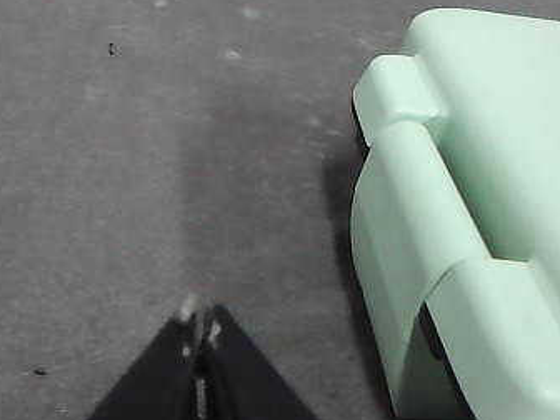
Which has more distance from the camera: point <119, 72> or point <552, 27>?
point <119, 72>
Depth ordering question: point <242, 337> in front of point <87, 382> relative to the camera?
yes
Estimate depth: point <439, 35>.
12.5 inches
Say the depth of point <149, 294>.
11.3 inches
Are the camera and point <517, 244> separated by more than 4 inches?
yes
